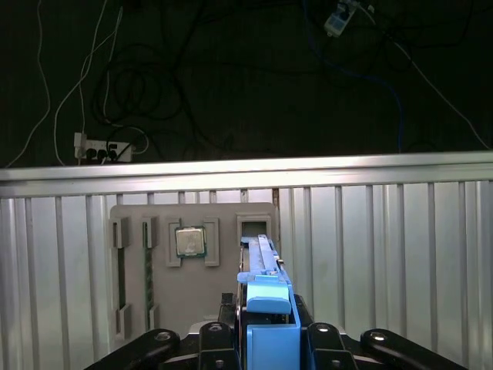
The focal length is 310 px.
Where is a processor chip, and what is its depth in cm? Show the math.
Position in the image: (190, 238)
Edges: (190, 227), (191, 256)
Apparent size = sqrt((191 - 190)**2 + (256 - 227)**2) = 29 px
True size ~ 3.5 cm
Depth = focal length * true size / apparent size = 310 * 3.5 / 29 = 37.4 cm
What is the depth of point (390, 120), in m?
1.22
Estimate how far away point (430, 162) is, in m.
0.38
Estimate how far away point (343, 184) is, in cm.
38.6
